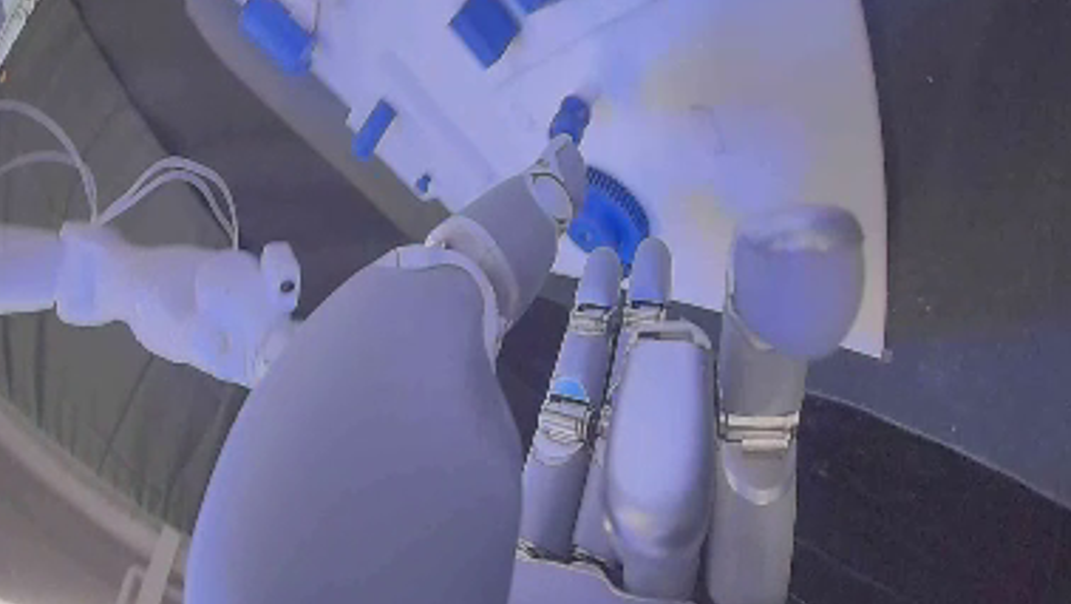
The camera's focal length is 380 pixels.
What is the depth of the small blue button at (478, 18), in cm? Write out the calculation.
Actual size ≈ 2.1 cm
Edge pixels: (463, 3), (505, 45)
Size in pixels = sqrt((505 - 463)^2 + (45 - 3)^2) = 59 px
Distance = focal length * actual size / size in pixels = 380 * 2.1 / 59 = 13.5 cm
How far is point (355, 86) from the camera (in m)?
0.30
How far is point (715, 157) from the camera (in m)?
0.13
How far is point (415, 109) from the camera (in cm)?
24.4
